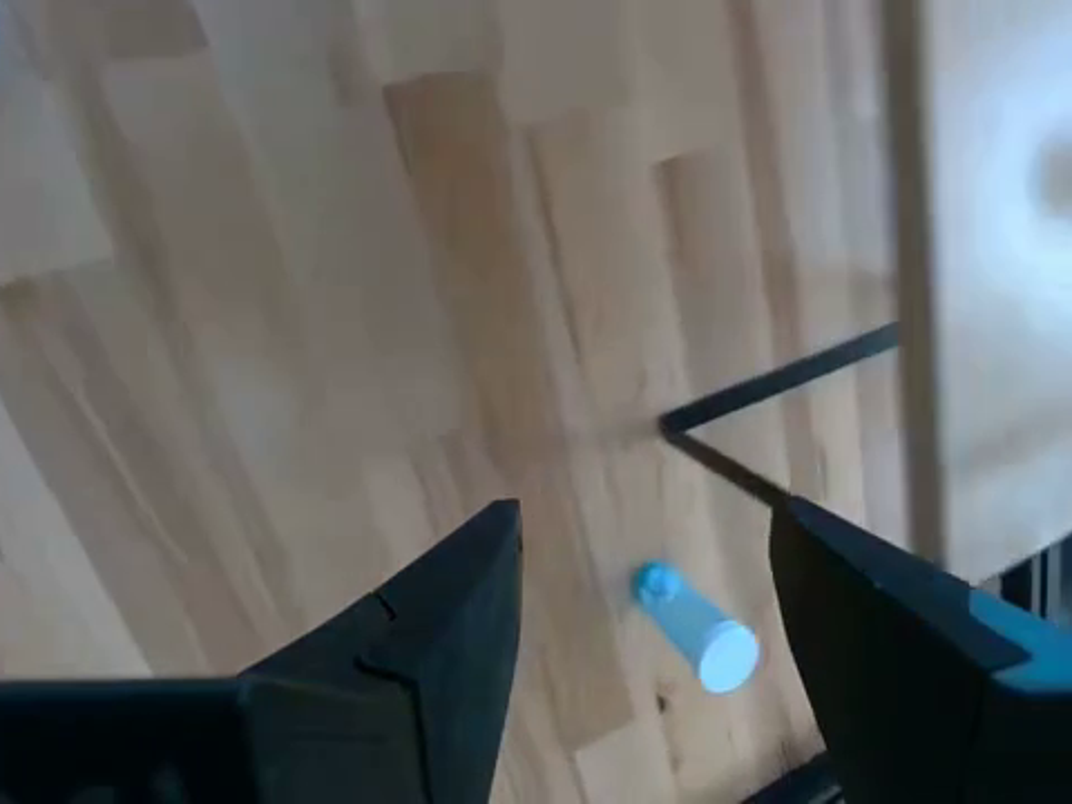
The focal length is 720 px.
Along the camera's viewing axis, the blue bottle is 11.0 inches out.
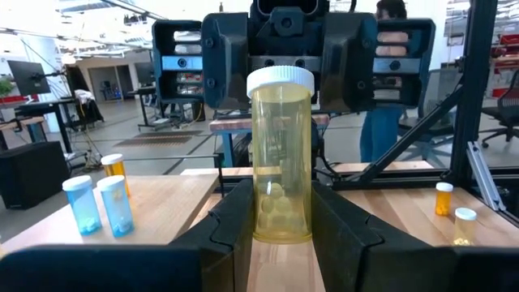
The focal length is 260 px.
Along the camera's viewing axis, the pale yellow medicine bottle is 4.1 inches out.
